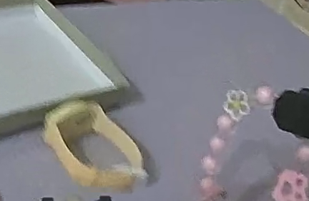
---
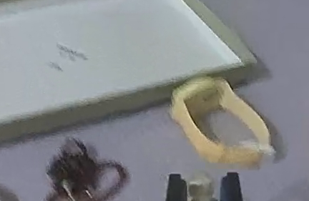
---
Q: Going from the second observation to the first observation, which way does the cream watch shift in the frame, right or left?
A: left
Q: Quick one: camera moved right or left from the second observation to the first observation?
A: right
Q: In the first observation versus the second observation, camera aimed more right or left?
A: right
